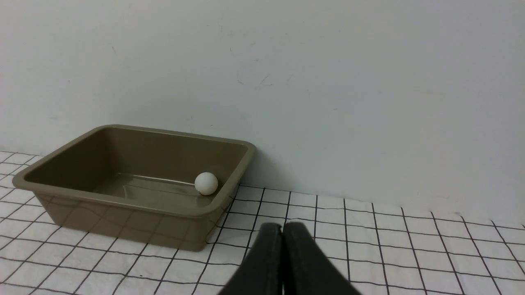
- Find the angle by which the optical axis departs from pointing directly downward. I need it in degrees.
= 65
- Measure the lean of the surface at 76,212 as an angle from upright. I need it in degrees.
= 18
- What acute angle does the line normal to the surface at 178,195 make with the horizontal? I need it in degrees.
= 90
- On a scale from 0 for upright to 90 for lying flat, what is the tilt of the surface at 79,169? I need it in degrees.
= 4
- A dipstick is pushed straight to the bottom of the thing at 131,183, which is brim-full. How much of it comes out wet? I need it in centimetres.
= 10
